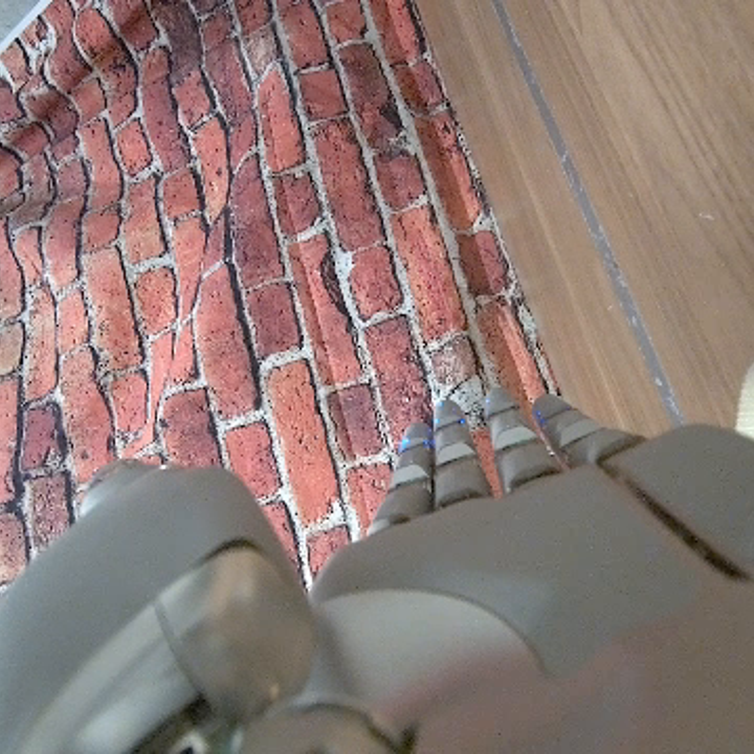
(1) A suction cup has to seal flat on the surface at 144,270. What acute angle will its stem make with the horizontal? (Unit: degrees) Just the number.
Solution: 10
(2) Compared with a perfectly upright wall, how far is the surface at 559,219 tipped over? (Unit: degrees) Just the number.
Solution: 90
